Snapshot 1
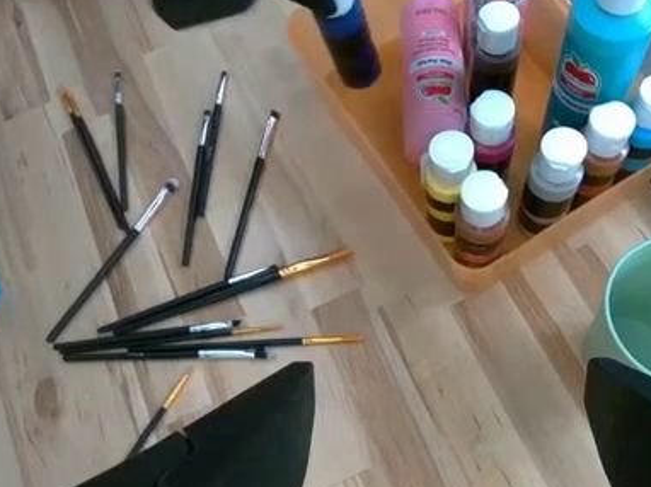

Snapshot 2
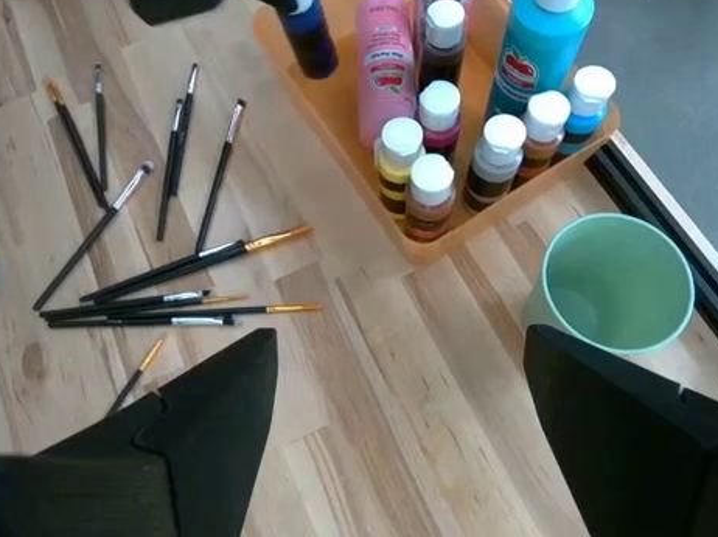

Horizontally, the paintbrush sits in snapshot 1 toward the left.
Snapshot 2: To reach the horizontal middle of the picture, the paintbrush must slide right.
